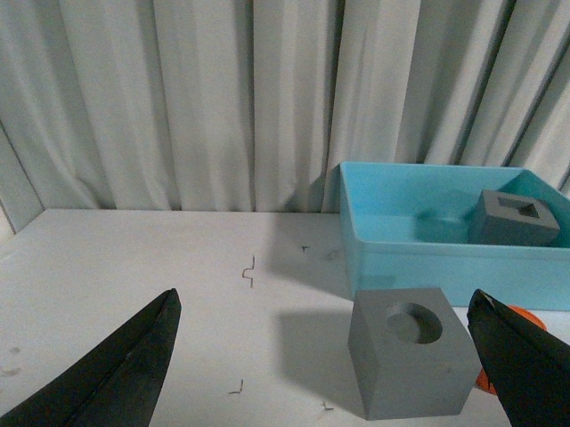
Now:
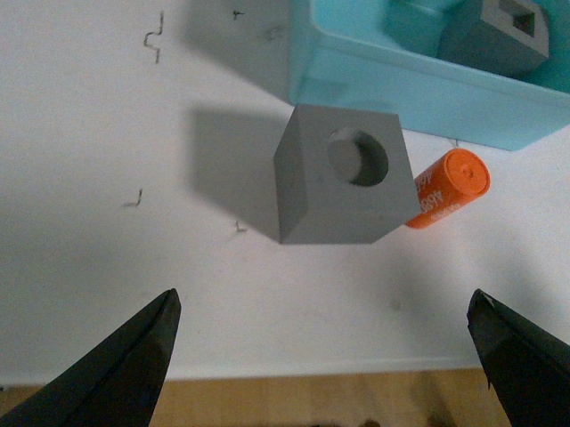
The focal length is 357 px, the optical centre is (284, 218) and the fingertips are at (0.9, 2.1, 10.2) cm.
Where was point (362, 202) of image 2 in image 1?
[427, 356]
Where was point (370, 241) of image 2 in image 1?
[454, 412]
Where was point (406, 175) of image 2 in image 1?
[459, 330]
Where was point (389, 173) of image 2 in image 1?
[444, 330]
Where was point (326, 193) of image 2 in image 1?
[393, 352]
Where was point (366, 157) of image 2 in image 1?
[423, 324]
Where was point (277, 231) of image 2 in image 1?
[361, 407]
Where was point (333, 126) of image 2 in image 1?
[387, 302]
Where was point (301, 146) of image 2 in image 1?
[364, 319]
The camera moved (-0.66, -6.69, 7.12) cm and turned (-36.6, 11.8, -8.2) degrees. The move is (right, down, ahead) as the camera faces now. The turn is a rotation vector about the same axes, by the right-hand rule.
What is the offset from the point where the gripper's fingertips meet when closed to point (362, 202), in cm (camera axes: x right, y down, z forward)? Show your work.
Match in image 1: (427, 356)
Lens distortion: small
With the camera's turn undone = (427, 356) rotated by (36.6, -11.8, 8.2) degrees = (338, 131)
Shift in y = 131 − 202 = -71 px
Pixels from centre = 131 − 218 = -87 px
Depth = (focal length × move down − pixels from centre × move ahead) ÷ shift = (357 × (-6.69) − (-87) × 7.12) ÷ (-71) = (-2388.33 − (-619.44)) ÷ (-71) = -1768.89 ÷ (-71) = 24.9 cm
Right of the camera = (x − centre x) × depth ÷ focal length = (362 − 284) × 24.9 ÷ 357 = 5.4 cm
Down from the camera = (y − centre y) × depth ÷ focal length = (202 − 218) × 24.9 ÷ 357 = -1.1 cm
Offset = (right, down, depth) − fingertips = (5.4, -1.1, 24.9) − (0.9, 2.1, 10.2) = (4.5, -3.2, 14.7) cm
Between the fingers? no
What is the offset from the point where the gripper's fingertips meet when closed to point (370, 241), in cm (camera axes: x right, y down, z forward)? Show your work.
Match in image 1: (454, 412)
Lens distortion: small
With the camera's turn undone = (454, 412) rotated by (36.6, -11.8, 8.2) degrees = (346, 177)
Shift in y = 177 − 241 = -64 px
Pixels from centre = 177 − 218 = -41 px
Depth = (focal length × move down − pixels from centre × move ahead) ÷ shift = (357 × (-6.69) − (-41) × 7.12) ÷ (-64) = (-2388.33 − (-291.92)) ÷ (-64) = -2096.41 ÷ (-64) = 32.8 cm
Right of the camera = (x − centre x) × depth ÷ focal length = (370 − 284) × 32.8 ÷ 357 = 7.9 cm
Down from the camera = (y − centre y) × depth ÷ focal length = (241 − 218) × 32.8 ÷ 357 = 2.1 cm
Offset = (right, down, depth) − fingertips = (7.9, 2.1, 32.8) − (0.9, 2.1, 10.2) = (7.0, 0.0, 22.6) cm
Between the fingers? no
